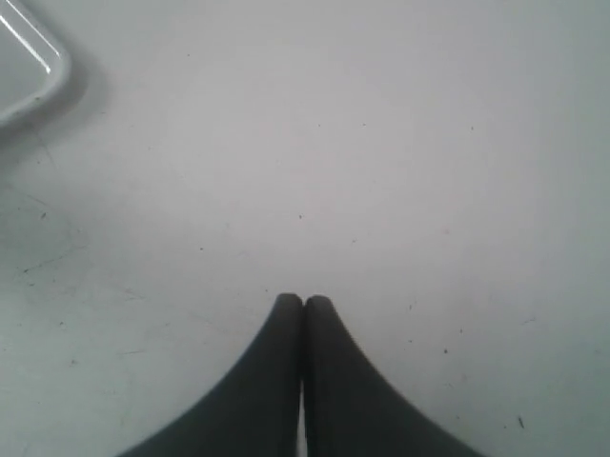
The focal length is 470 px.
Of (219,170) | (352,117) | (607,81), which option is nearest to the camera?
(219,170)

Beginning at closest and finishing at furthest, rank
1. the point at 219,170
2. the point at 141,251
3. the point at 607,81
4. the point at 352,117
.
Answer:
the point at 141,251
the point at 219,170
the point at 352,117
the point at 607,81

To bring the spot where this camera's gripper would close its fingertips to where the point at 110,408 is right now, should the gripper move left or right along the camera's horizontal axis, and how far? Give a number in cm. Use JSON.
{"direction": "left", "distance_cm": 9.0}

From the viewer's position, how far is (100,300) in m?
0.24

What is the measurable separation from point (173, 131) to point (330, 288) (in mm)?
136

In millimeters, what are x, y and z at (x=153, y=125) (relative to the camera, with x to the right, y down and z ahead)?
(-93, -52, 292)

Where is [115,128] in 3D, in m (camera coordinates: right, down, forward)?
(-0.115, -0.050, 0.289)

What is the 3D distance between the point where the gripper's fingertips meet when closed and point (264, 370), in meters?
0.04

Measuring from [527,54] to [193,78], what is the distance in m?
0.24

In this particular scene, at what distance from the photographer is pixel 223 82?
1.020 feet

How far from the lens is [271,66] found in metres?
0.32

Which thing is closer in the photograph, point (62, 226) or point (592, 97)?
point (62, 226)

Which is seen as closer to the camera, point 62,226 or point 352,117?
point 62,226

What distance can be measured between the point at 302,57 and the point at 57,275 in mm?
205

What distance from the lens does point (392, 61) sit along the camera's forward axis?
330 mm

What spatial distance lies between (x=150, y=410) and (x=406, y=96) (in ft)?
0.79

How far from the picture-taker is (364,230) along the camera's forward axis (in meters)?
0.27

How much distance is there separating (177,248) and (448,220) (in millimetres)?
157

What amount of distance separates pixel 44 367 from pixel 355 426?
212 millimetres

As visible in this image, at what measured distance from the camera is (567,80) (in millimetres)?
335

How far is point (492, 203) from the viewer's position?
28.6cm

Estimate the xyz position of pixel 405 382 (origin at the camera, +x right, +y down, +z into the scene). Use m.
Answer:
(0.051, 0.086, 0.236)

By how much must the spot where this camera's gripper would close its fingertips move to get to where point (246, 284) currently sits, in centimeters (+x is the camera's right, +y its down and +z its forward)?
(-3.0, 0.8, 13.1)

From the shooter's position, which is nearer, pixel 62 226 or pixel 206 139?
pixel 62 226

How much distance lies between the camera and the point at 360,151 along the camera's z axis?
0.29 m

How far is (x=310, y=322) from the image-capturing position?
10.0 centimetres

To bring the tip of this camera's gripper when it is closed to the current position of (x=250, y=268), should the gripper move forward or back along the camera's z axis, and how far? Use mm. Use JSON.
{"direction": "forward", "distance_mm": 135}
